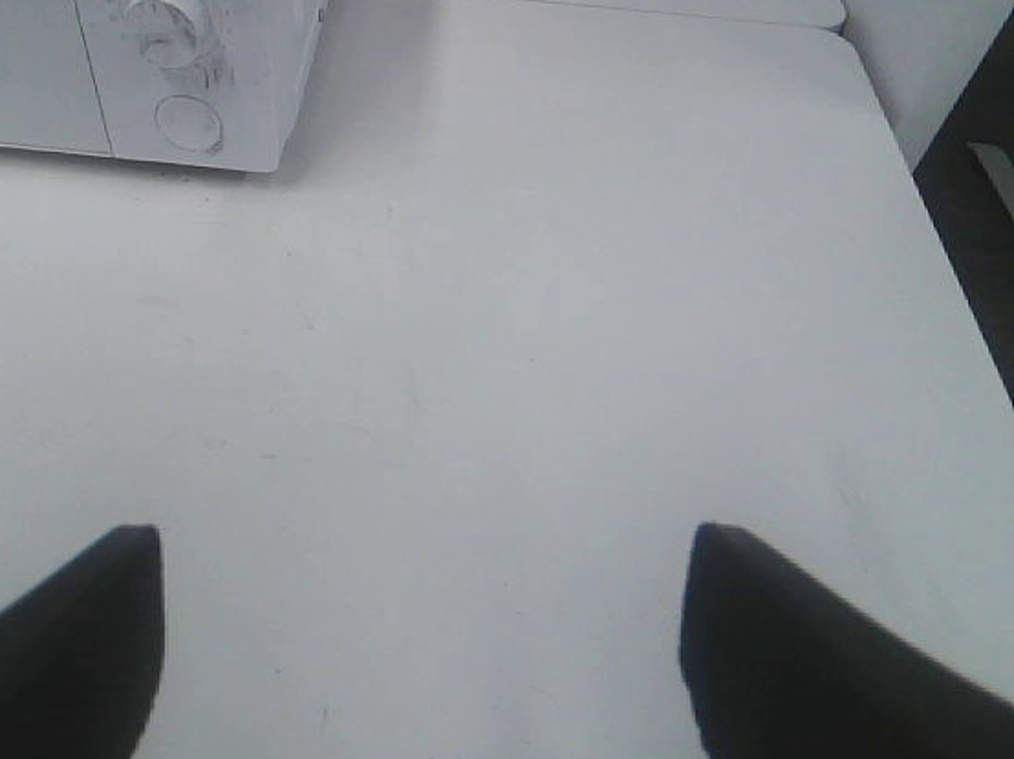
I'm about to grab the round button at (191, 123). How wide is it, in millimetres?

35 millimetres.

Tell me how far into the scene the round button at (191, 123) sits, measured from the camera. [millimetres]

494 millimetres.

